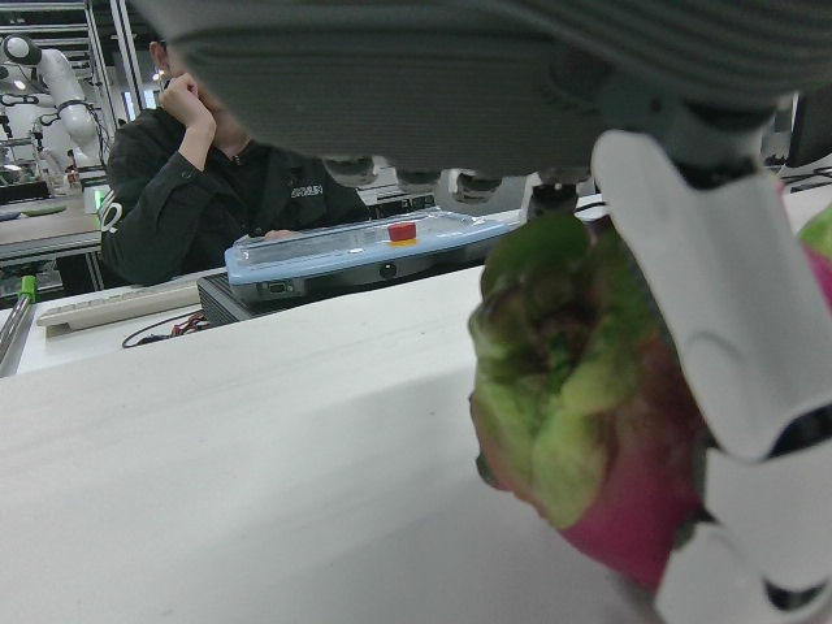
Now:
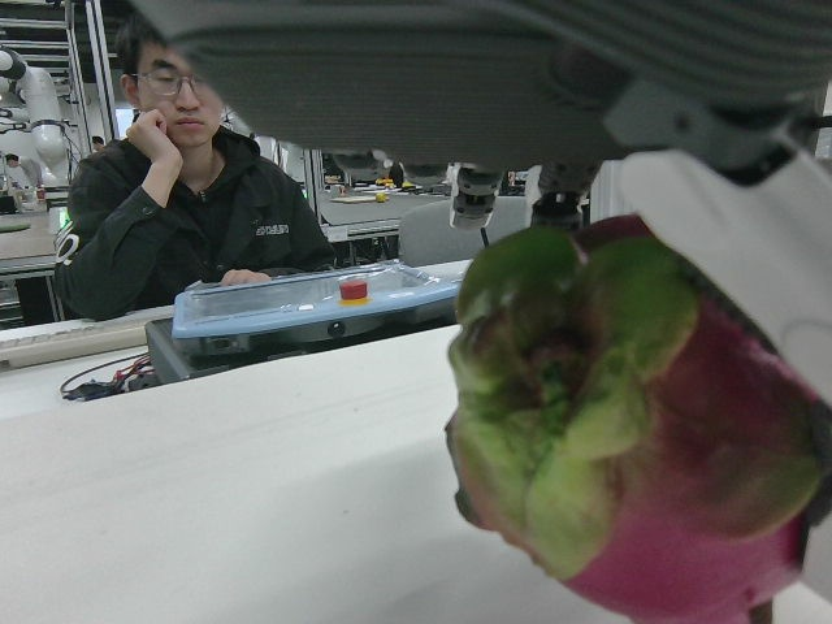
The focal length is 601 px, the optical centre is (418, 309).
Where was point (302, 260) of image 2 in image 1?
[337, 220]
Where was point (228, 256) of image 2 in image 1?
[265, 219]
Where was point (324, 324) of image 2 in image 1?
[376, 265]
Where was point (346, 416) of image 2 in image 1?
[414, 338]
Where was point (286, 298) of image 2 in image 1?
[334, 245]
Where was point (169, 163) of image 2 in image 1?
[204, 127]
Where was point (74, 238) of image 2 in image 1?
[117, 206]
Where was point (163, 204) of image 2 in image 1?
[200, 168]
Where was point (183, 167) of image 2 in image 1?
[217, 131]
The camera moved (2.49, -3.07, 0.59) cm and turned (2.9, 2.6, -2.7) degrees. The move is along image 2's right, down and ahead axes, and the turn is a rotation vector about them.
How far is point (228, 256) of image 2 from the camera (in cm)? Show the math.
In image 1: (265, 219)
Lens distortion: small
Without the rotation = (265, 219) rotated by (-2.9, -2.6, 2.7) degrees = (240, 241)
Shift in y = 241 - 256 = -15 px
Pixels from centre = 241 - 309 = -68 px
Depth = (focal length * move down - pixels from centre * move ahead) / shift = (601 * (-3.07) - (-68) * 0.59) / (-15) = (-1845.07 - (-40.12)) / (-15) = -1804.95 / (-15) = 120.3 cm
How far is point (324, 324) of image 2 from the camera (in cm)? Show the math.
In image 1: (376, 265)
Lens distortion: small
Without the rotation = (376, 265) rotated by (-2.9, -2.6, 2.7) degrees = (350, 293)
Shift in y = 293 - 324 = -31 px
Pixels from centre = 293 - 309 = -16 px
Depth = (focal length * move down - pixels from centre * move ahead) / shift = (601 * (-3.07) - (-16) * 0.59) / (-31) = (-1845.07 - (-9.44)) / (-31) = -1835.63 / (-31) = 59.2 cm
